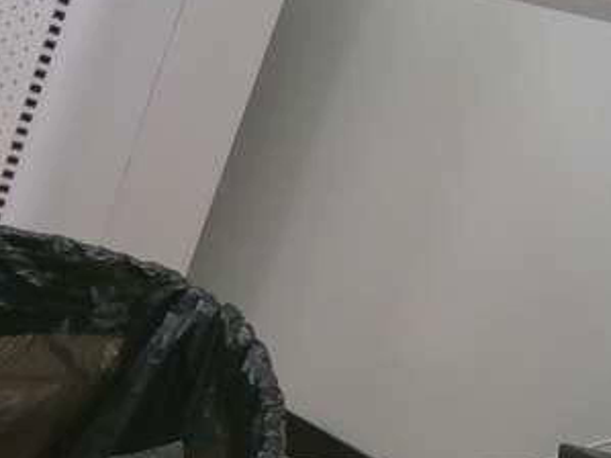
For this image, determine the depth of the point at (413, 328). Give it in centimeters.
103.8 cm
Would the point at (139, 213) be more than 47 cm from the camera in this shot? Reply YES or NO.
YES
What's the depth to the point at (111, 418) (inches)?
14.3 in
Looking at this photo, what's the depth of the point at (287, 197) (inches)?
45.6 in
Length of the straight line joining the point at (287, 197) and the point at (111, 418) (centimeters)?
80.9 cm
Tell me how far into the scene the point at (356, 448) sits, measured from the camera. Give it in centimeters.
105.7 cm
